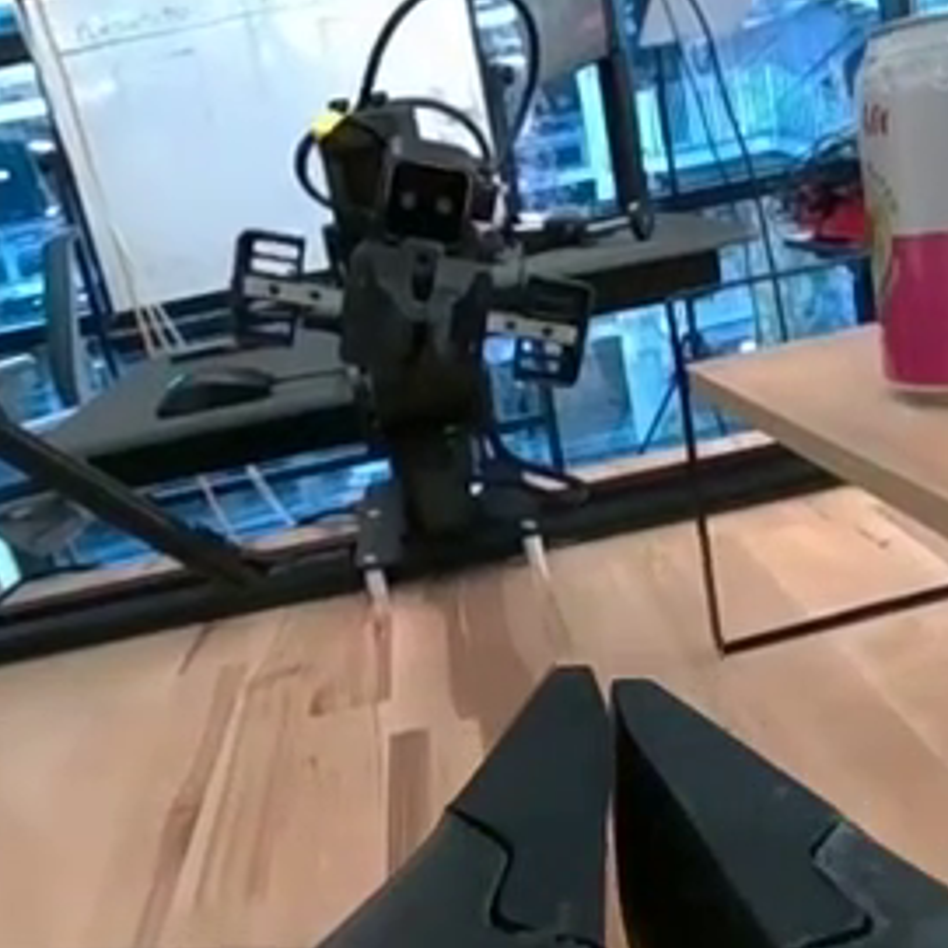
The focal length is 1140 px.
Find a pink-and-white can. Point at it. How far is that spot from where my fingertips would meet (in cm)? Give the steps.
Where the fingertips would meet: at (633, 716), depth ≈ 10.9 cm
Pink-and-white can: at (925, 78), depth ≈ 34.3 cm
Ahead = object depth - fingertip depth = 34.3 - 10.9 = 23.4 cm
Right of the fingertips ≈ 11.2 cm
Down from the fingertips ≈ -15.3 cm
Total distance = √(ahead² + right² + down²) = √(23.4² + 11.2² + (-15.3)²) = 30.1 cm
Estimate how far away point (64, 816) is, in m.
0.539
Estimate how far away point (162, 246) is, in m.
3.479
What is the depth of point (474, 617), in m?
0.685
